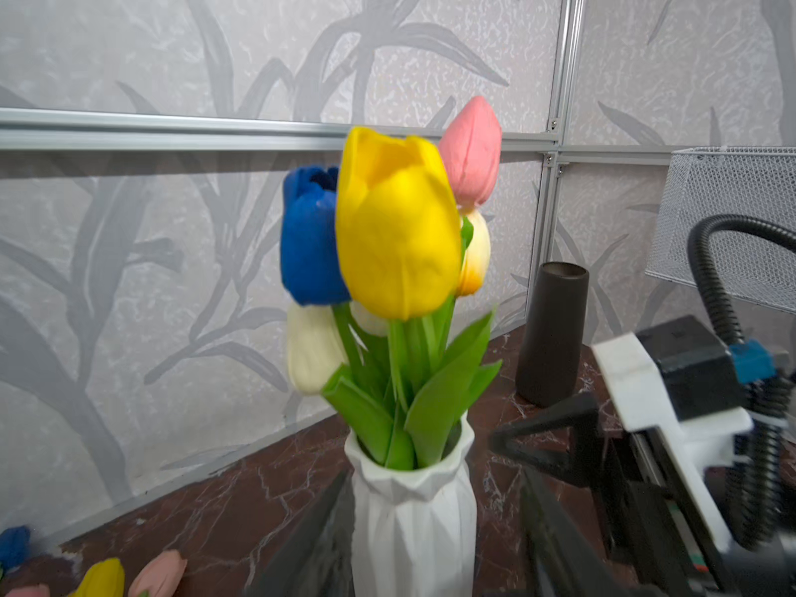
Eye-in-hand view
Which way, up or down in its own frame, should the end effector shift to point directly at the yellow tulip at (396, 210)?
up
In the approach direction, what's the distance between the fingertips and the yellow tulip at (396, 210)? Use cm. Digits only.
0.7
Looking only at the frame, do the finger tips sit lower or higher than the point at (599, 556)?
higher
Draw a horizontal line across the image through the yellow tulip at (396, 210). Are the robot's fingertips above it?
no
